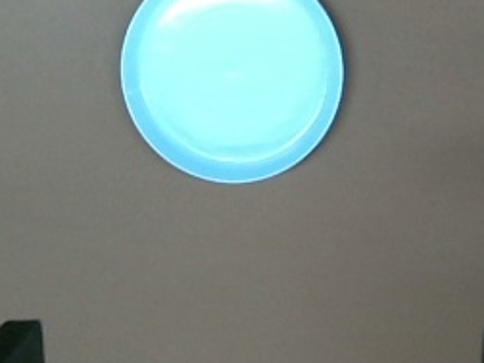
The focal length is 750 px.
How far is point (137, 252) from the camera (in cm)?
65.8
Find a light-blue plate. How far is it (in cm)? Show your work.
Pixel: (235, 70)
Edge pixels: (120, 71), (344, 71)
Span in the image = 344 − 120 = 224 px
Physical span ≈ 18.8 cm
Distance = focal length × physical span / span in the image = 750 × 18.8 / 224 = 62.9 cm
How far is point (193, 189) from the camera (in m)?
0.647
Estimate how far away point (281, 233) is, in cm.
64.4
